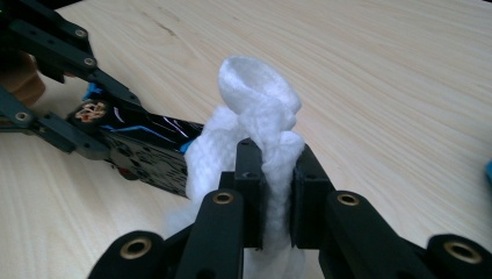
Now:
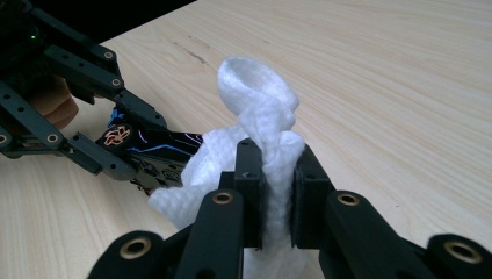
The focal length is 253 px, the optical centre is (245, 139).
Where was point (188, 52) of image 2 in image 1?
[157, 24]
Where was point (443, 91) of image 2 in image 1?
[389, 72]
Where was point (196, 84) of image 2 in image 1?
[164, 55]
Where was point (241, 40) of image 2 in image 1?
[212, 15]
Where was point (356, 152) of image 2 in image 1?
[309, 122]
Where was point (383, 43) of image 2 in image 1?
[343, 27]
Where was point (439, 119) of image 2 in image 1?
[382, 96]
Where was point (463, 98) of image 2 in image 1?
[404, 79]
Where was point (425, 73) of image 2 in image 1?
[376, 56]
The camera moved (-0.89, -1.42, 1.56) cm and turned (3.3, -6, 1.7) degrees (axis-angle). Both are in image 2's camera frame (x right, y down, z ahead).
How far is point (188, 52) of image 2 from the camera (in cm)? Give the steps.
Match in image 1: (157, 24)
Lens distortion: small
With the camera's turn undone = (157, 24) rotated by (-3.3, 6, -1.7) degrees = (184, 46)
Disparity in y = 46 - 52 = -6 px, too small to triangulate
Estimated depth: about 34.4 cm
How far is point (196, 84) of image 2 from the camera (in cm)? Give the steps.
Match in image 1: (164, 55)
Lens distortion: small
With the camera's turn undone = (164, 55) rotated by (-3.3, 6, -1.7) degrees = (191, 75)
Disparity in y = 75 - 84 = -9 px, too small to triangulate
Estimated depth: about 29.2 cm
